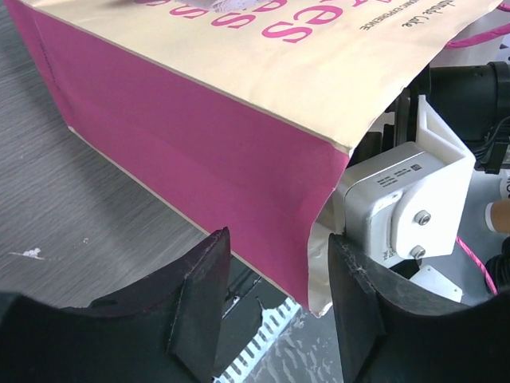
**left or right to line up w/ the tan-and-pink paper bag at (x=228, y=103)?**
Left.

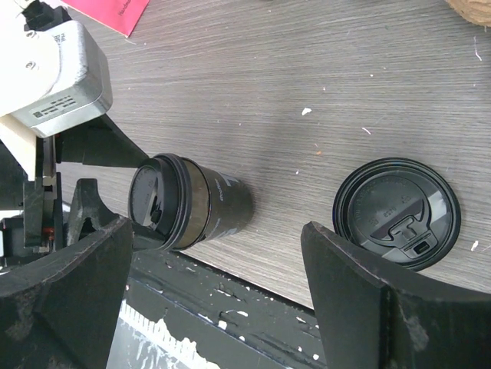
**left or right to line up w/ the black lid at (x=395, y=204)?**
Right.

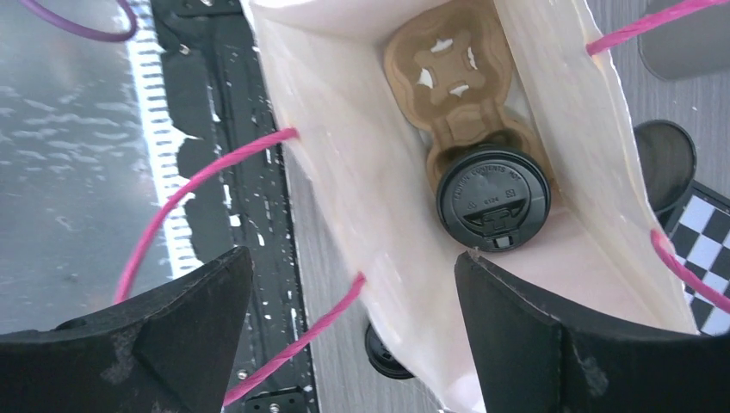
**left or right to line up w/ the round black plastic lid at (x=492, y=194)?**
Right.

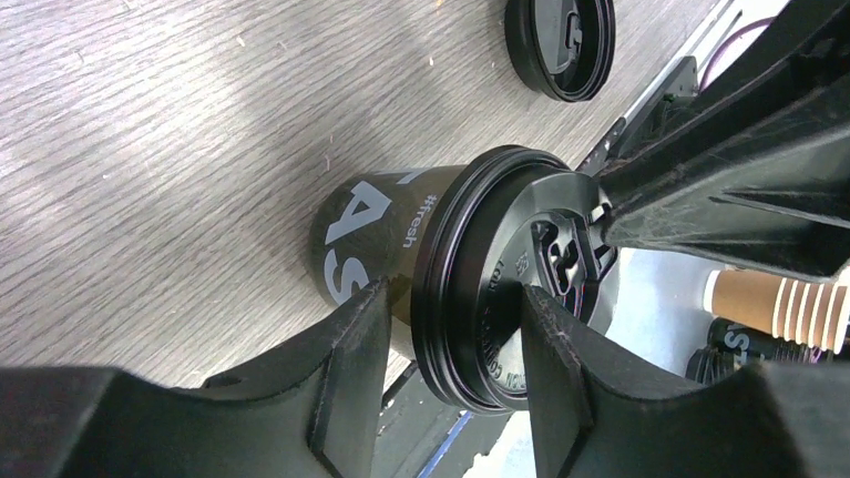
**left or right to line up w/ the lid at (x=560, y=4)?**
Right.

